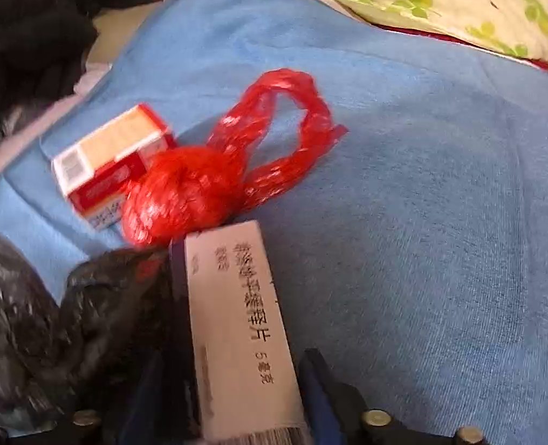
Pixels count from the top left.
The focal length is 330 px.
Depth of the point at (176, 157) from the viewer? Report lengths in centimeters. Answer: Approximately 16.2 cm.
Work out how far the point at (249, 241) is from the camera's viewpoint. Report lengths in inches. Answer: Its depth is about 5.7 in.
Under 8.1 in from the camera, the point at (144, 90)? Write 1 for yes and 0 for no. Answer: 0
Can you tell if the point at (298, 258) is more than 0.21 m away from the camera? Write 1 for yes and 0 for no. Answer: 0
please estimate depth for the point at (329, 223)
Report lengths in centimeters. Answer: About 17.6 cm.
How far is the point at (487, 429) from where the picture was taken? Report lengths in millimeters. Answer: Close to 90 mm.
